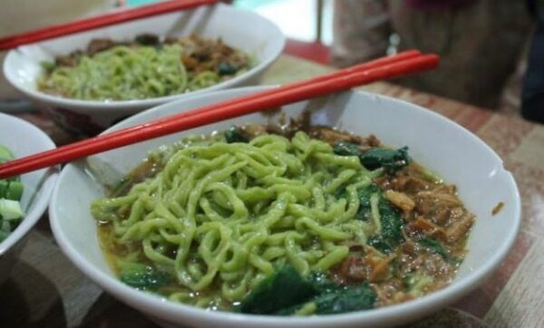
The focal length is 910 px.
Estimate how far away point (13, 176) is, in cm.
37.9
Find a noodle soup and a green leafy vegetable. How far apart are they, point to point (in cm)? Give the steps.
Noodle soup: at (285, 222), depth ≈ 36.9 cm
Green leafy vegetable: at (305, 294), depth ≈ 33.5 cm
Offset in the image plane ≈ 2.5 cm
Depth offset = 36.9 - 33.5 = 3.4 cm
Distance = √(offset in the image plane² + depth offset²) = √(2.5² + 3.4²) = 4.2 cm
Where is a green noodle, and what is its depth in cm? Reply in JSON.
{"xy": [241, 214], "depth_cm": 37.2}
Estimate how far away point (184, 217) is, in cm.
37.5
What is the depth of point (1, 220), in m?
0.362
